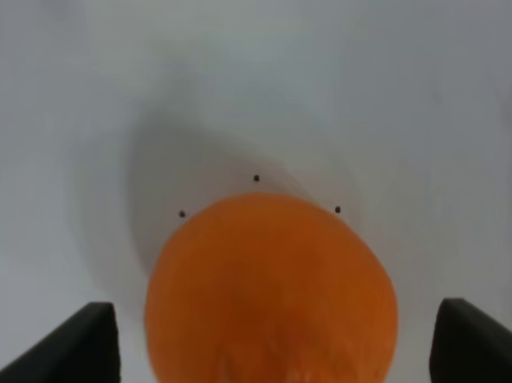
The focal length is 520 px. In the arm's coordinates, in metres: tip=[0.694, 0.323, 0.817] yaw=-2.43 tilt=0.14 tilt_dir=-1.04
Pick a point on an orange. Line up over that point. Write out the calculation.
Orange: pixel (271, 309)
Where the gripper would land: (272, 299)
Gap right in the picture ≈ 0.000 m
Gap up in the picture ≈ -0.003 m
Picture right, in the arm's axes = (cos(yaw), sin(yaw)) = (cos(-2.43), sin(-2.43)) = (-0.757, -0.653)
Picture up, in the arm's axes = (-sin(yaw), cos(yaw)) = (0.653, -0.757)
Move = gap right × picture right + gap up × picture up = 0.000 × (-0.757, -0.653) + (-0.003) × (0.653, -0.757) = (-0.002, 0.002) m
Target = tip + move = (0.694, 0.323) + (-0.002, 0.002) = (0.692, 0.325) m
Length of the move = √((-0.002)² + 0.002²) = 0.003 m
Already lined up (within 0.02 m)? 0.003 < 0.02, so yes
